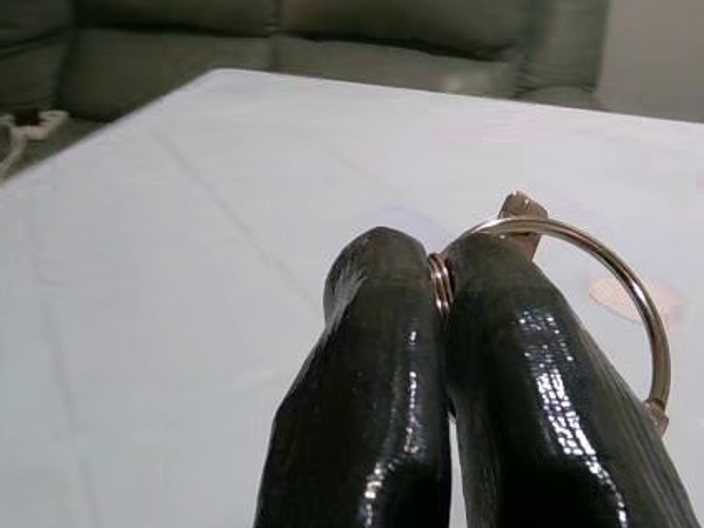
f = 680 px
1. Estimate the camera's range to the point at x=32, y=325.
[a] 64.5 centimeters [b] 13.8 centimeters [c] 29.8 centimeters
c
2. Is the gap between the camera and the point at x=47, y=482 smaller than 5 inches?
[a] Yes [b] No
b
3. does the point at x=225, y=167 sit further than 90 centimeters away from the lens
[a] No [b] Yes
a
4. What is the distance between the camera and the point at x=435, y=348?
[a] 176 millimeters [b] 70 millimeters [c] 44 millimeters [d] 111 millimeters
b
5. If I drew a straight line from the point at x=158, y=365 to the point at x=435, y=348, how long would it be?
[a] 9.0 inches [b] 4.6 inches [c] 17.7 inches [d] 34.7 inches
a
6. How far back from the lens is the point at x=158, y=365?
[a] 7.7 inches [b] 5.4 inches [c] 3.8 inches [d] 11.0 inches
d
